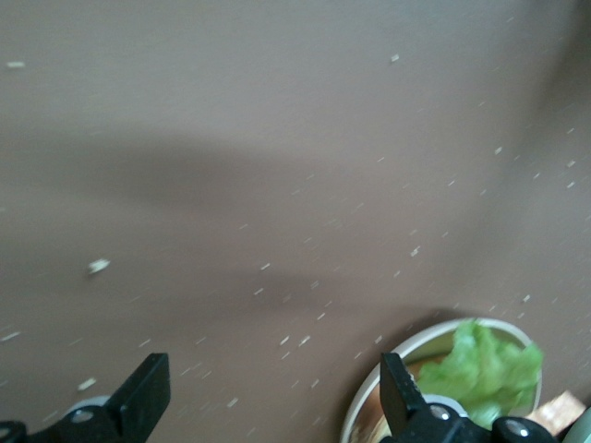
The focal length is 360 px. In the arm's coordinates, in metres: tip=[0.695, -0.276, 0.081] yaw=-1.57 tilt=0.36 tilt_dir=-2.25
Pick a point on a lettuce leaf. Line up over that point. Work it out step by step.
Lettuce leaf: pixel (491, 376)
Where the gripper would land: (246, 280)
Error right in the picture ≈ 0.180 m
Error up in the picture ≈ -0.091 m
Picture right, in the arm's axes = (cos(yaw), sin(yaw)) = (cos(-1.57), sin(-1.57)) = (0.001, -1.000)
Picture up, in the arm's axes = (-sin(yaw), cos(yaw)) = (1.000, 0.001)
Move = error right × picture right + error up × picture up = 0.180 × (0.001, -1.000) + (-0.091) × (1.000, 0.001) = (-0.091, -0.180) m
Goal = tip + move = (0.695, -0.276) + (-0.091, -0.180) = (0.604, -0.456) m
Distance to move = √((-0.091)² + (-0.180)²) = 0.202 m
Already lined up (within 0.02 m)? 0.202 ≥ 0.02, so no
